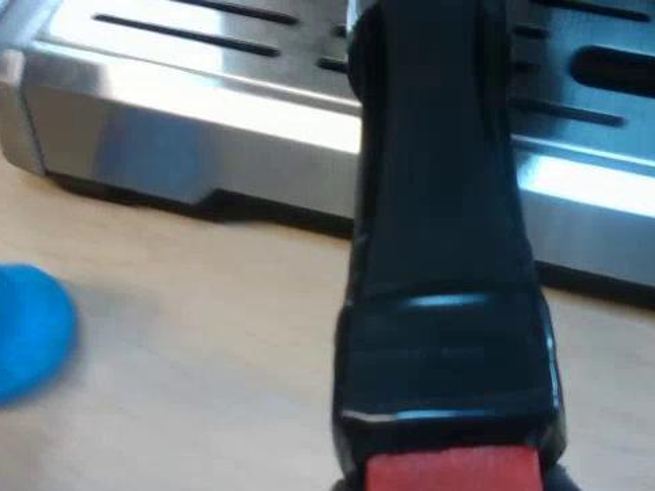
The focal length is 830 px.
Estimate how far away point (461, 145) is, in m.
0.110
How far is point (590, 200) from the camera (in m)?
0.239
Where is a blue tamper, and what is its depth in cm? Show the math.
Location: (19, 332)
Endpoints: (31, 266), (31, 394)
Size in pixels = 394 - 266 = 128 px
Real size ≈ 4.2 cm
Depth = focal length * real size / size in pixels = 830 * 4.2 / 128 = 27.2 cm
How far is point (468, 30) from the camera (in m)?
0.122
